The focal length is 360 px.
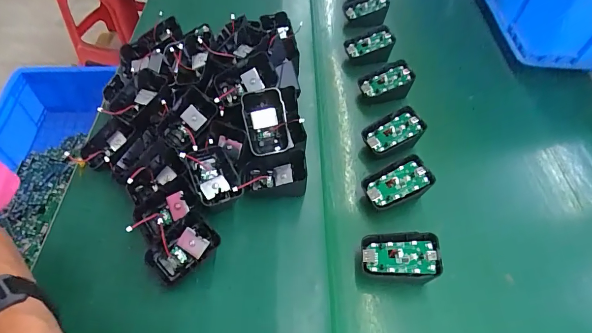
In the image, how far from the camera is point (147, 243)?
351mm

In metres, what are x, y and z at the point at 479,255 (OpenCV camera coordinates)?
(0.184, 0.090, 0.377)

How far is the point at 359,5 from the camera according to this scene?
630 mm

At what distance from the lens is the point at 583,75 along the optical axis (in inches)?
22.29

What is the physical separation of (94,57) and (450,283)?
161.5 cm

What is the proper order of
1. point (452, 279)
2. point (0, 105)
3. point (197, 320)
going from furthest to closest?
point (0, 105) > point (452, 279) > point (197, 320)

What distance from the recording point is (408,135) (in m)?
0.442

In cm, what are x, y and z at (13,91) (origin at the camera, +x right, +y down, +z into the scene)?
(-70.5, -18.8, 87.3)

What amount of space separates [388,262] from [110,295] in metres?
0.259

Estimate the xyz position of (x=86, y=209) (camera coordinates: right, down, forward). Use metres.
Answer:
(-0.230, 0.048, 0.386)

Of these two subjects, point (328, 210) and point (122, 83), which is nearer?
point (328, 210)

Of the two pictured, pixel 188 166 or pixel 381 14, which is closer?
pixel 188 166

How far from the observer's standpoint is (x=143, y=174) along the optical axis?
387 millimetres

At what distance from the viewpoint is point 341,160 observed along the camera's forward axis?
17.42 inches

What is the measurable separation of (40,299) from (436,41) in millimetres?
706

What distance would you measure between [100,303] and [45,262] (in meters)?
0.081

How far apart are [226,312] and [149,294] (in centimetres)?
7.4

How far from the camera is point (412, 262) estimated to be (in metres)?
0.340

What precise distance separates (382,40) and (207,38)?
0.264 m

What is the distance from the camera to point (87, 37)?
1980 mm

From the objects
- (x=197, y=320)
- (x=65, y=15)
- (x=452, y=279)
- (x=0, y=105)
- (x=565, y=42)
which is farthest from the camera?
(x=65, y=15)

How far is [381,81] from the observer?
510 millimetres

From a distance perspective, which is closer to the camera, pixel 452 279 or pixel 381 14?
pixel 452 279
